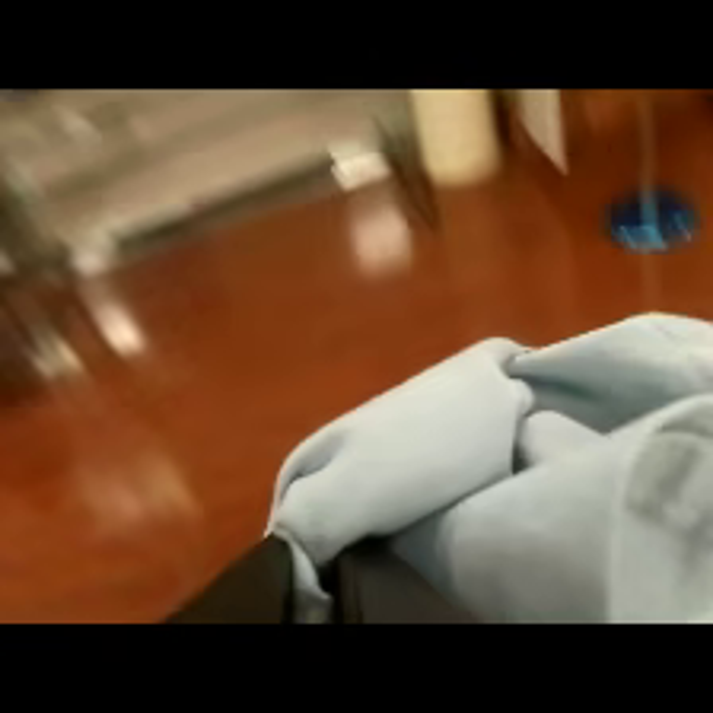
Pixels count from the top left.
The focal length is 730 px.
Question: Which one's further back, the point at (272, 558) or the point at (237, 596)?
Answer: the point at (272, 558)

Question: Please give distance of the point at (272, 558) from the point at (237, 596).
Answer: 0.025 m

